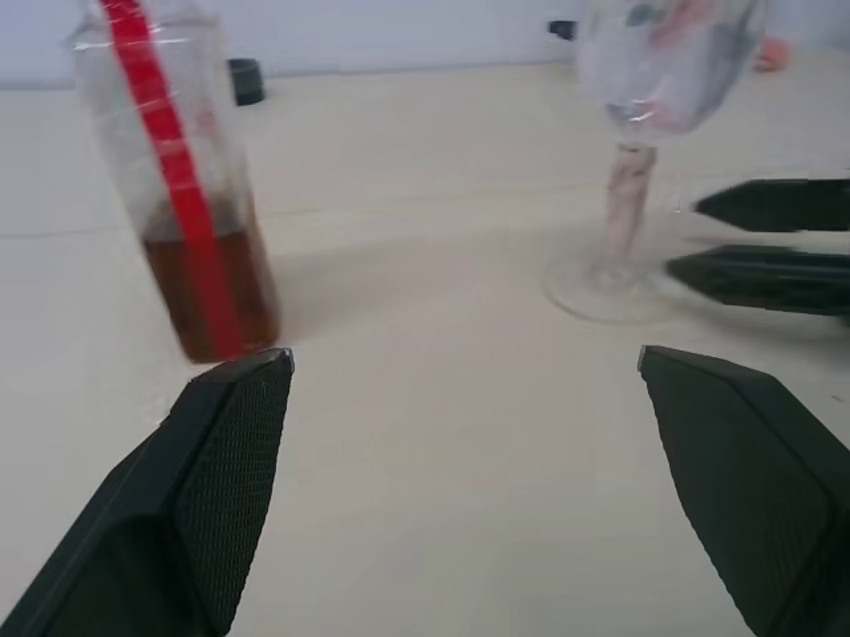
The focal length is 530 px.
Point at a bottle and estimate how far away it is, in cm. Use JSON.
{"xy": [149, 59], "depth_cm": 16.7}
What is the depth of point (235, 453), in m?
0.07
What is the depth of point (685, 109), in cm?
21.5
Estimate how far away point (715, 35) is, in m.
0.20
